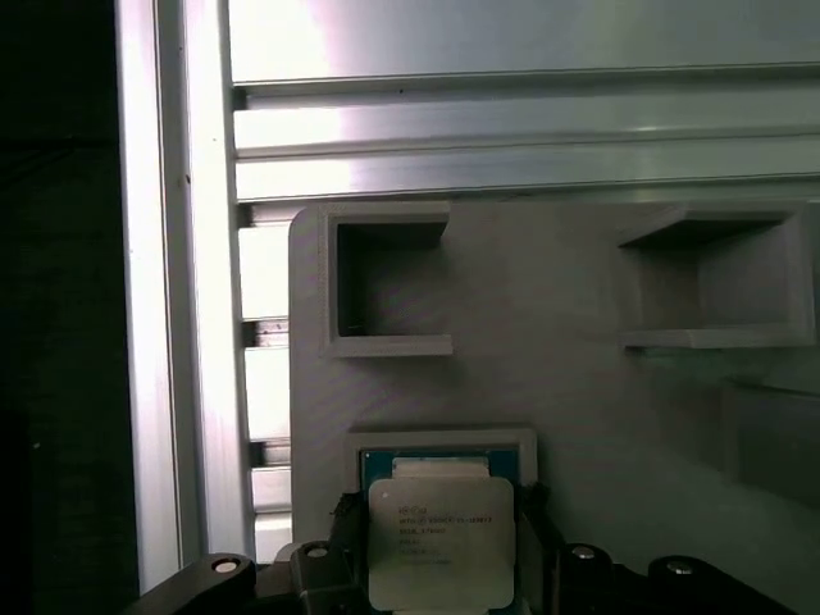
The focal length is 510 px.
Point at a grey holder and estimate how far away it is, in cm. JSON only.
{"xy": [719, 276], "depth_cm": 15.6}
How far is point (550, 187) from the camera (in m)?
0.174
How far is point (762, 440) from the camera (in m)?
0.152
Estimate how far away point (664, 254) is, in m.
0.168
